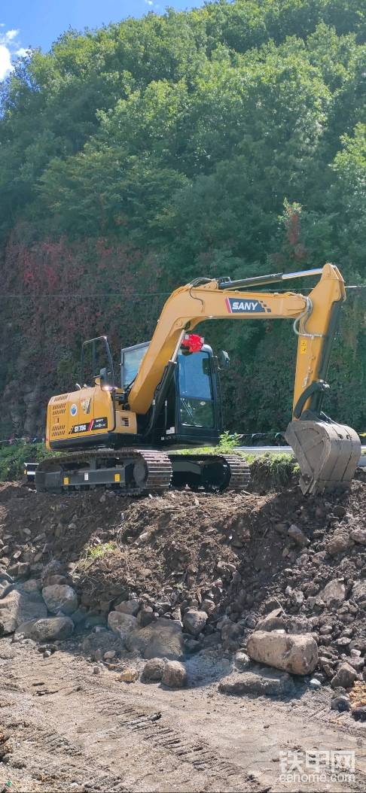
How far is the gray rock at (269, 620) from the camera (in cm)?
734.8
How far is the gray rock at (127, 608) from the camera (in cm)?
853.9
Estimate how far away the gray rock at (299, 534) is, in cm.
852.3
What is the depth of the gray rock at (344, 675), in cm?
645.7
